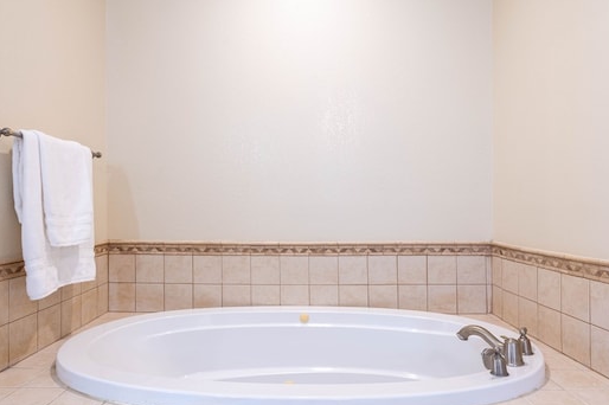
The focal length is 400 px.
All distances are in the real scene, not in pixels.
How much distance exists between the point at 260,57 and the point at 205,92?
0.34 metres

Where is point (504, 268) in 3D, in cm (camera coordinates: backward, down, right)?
(-195, 32, 98)

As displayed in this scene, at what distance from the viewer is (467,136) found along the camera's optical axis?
2098 millimetres

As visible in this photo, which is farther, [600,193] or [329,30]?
[329,30]

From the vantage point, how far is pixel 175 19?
210cm

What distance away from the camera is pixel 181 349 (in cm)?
180

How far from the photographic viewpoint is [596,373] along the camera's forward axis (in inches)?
51.6

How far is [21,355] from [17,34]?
1165 mm

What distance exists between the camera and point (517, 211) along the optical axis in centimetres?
186

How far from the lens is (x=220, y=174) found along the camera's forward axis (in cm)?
208

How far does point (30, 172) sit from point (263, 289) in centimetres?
116

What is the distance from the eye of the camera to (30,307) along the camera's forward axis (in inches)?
58.3

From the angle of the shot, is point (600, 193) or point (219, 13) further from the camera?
point (219, 13)

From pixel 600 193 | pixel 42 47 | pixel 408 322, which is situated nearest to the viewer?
pixel 600 193

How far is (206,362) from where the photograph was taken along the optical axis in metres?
1.83

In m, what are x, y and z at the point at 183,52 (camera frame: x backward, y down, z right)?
(-2.09, -0.79, -0.64)

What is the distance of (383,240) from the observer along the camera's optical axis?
207 cm

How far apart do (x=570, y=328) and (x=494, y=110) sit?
113 centimetres

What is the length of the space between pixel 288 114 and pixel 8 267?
1.37 metres

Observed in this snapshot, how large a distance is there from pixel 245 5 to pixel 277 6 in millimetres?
169

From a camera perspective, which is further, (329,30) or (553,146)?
(329,30)

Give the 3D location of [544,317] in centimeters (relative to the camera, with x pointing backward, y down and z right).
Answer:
(-163, 47, 98)

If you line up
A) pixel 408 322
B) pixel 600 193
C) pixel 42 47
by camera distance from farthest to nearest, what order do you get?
1. pixel 408 322
2. pixel 42 47
3. pixel 600 193
